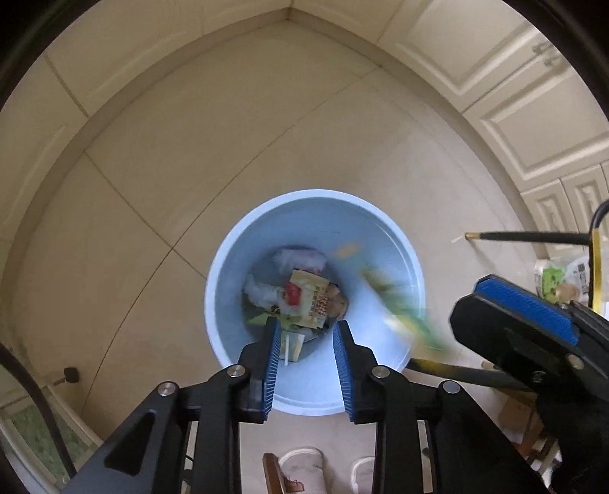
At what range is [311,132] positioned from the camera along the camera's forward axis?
488 millimetres

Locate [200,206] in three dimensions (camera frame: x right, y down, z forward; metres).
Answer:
(-0.194, -0.122, 0.439)

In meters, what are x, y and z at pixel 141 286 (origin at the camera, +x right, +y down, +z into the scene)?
(-0.314, 0.035, 0.411)

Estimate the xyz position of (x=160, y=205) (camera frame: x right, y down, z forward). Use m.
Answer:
(-0.280, -0.128, 0.423)

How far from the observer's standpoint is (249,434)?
431 mm

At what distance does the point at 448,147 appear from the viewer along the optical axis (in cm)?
57.6

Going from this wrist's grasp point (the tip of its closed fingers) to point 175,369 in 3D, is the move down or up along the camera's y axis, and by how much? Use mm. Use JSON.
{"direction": "down", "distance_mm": 171}

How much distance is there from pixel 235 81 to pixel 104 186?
1.335ft

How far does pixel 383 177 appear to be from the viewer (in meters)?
0.514

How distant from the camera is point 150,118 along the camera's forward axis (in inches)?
16.59

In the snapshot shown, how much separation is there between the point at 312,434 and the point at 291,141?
25.65 inches

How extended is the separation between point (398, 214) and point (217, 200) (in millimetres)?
392

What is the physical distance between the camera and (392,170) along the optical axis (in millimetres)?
521

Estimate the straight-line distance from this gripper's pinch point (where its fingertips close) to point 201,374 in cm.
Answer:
39.8

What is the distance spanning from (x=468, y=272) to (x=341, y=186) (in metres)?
0.422

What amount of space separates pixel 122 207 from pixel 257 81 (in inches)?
17.36

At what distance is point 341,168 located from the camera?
49.6 centimetres

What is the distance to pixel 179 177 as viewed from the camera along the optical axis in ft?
1.420

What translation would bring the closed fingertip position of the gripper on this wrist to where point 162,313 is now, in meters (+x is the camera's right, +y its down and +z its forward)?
(-0.269, 0.054, 0.287)

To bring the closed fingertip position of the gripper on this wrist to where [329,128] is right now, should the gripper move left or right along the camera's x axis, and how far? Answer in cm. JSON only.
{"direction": "right", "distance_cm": 6.9}

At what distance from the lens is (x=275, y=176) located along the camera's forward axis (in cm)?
46.8

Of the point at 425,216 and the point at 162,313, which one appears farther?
the point at 425,216

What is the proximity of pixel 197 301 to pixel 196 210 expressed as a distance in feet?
0.582

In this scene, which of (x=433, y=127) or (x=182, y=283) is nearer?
(x=182, y=283)
